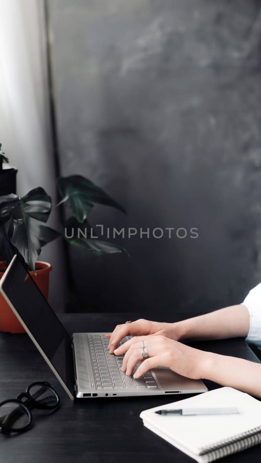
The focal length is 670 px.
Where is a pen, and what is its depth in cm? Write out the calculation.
Pixel: (199, 411)
Edges: (155, 412), (237, 411)
Apparent span = √((237 − 155)² + (412 − 411)²) = 82 px
Physical span ≈ 13.4 cm
Depth = focal length × physical span / apparent span = 670 × 13.4 / 82 = 109.5 cm
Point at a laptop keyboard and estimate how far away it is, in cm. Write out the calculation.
Pixel: (114, 367)
Edges: (88, 339), (155, 388)
Apparent span = √((155 − 88)² + (388 − 339)²) = 83 px
Physical span ≈ 15.5 cm
Depth = focal length × physical span / apparent span = 670 × 15.5 / 83 = 125.1 cm
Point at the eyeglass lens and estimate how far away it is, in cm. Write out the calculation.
Pixel: (43, 395)
Edges: (30, 388), (56, 402)
Apparent span = √((56 − 30)² + (402 − 388)²) = 30 px
Physical span ≈ 5.4 cm
Depth = focal length × physical span / apparent span = 670 × 5.4 / 30 = 120.6 cm
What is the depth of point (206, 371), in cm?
119.8
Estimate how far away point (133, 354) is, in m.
1.218
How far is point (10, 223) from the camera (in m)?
1.542
